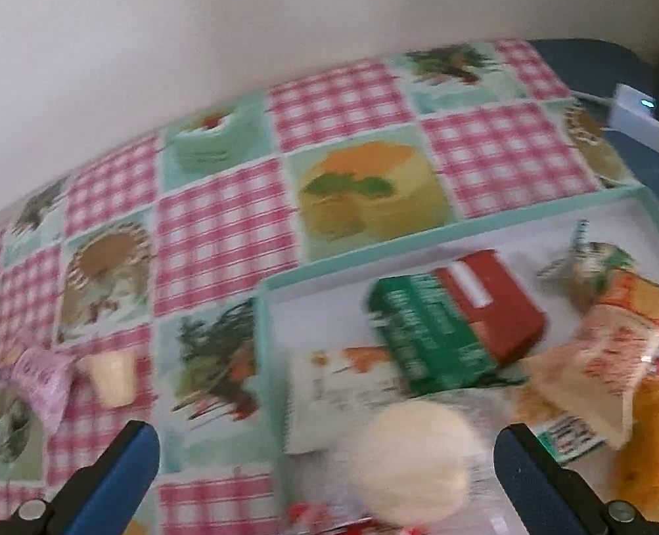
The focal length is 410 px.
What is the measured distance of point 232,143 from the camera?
1.158ft

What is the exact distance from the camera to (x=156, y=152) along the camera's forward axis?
369 millimetres

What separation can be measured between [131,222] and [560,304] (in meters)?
0.352

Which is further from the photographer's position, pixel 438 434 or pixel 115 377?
pixel 115 377

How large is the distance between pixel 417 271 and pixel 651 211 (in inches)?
7.26

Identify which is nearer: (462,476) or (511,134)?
(462,476)

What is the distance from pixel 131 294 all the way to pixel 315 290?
0.159m

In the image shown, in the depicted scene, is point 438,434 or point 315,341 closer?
point 438,434

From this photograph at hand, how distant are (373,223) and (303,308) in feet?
0.265

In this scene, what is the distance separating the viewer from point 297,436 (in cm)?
20.4

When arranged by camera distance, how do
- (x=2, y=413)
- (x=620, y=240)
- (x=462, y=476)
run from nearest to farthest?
(x=462, y=476), (x=620, y=240), (x=2, y=413)

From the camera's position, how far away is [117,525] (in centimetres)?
7.1

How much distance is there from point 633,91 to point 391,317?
33.7cm

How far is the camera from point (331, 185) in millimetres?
310

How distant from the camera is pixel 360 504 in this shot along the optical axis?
0.147 m

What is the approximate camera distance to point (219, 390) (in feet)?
0.806

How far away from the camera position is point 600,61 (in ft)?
1.142

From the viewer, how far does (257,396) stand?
9.37 inches

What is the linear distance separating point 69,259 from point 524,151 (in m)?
0.424

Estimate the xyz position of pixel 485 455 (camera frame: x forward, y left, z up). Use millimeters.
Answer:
(142, -63, -74)

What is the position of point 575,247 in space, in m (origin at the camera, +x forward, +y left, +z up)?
(0.235, -0.164, 0.017)

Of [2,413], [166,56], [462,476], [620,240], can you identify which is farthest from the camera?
[166,56]

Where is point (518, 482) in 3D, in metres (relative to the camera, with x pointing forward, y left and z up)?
(0.083, -0.048, -0.053)
